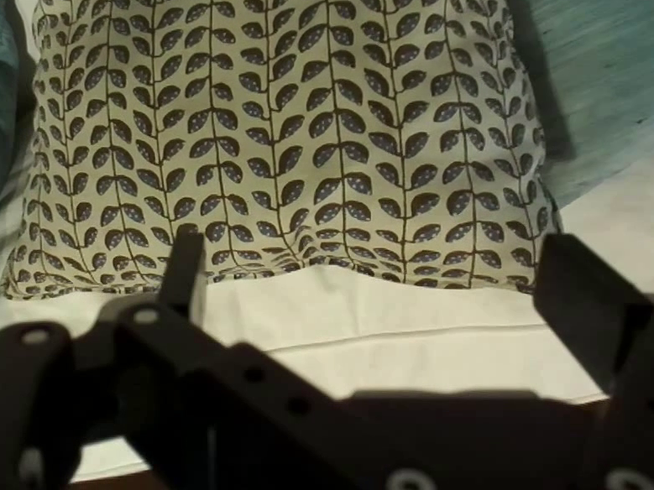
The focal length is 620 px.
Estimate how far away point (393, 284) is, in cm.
57.1
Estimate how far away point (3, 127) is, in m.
0.650
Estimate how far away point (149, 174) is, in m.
0.455
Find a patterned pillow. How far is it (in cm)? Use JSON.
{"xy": [286, 106], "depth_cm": 41.8}
